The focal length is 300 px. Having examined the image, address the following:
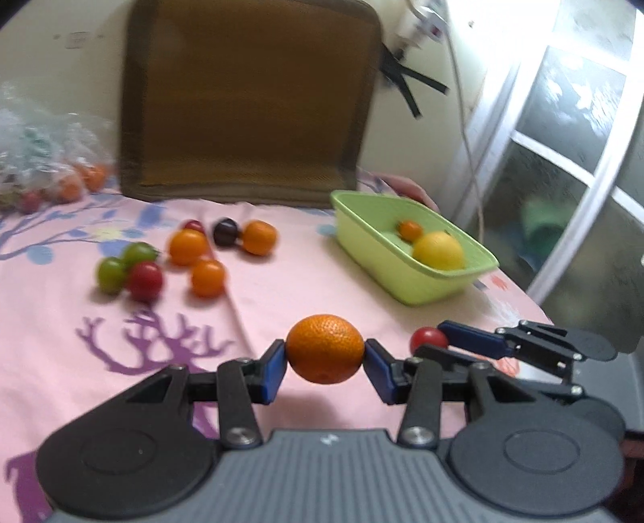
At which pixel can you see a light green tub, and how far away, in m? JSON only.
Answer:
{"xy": [415, 282], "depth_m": 0.257}

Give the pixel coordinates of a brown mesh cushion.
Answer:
(250,101)

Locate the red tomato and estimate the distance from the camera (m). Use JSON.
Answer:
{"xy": [428, 340], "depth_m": 0.163}

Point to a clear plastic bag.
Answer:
(44, 161)

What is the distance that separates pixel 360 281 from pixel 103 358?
234mm

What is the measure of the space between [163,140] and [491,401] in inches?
17.27

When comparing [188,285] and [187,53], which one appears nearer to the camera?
[188,285]

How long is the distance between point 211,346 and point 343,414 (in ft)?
0.306

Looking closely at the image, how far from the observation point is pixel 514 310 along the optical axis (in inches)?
13.74

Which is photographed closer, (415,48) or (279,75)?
(279,75)

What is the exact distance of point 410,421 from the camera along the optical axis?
64mm

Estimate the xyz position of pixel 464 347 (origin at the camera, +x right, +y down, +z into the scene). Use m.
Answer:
(0.086, 0.045, 0.173)

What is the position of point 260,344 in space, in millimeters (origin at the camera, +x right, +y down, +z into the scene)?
(-45, 45, 190)

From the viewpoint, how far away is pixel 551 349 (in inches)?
5.45

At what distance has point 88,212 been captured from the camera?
249 mm

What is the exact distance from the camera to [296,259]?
29.3cm

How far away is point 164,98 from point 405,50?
0.387 m

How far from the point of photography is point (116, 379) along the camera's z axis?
13.3 cm

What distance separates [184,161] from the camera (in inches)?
14.30

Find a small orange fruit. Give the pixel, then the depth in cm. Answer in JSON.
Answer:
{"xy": [411, 230], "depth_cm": 39.2}

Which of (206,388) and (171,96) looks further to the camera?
(171,96)

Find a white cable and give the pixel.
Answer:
(464,136)

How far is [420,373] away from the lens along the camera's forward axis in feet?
0.295
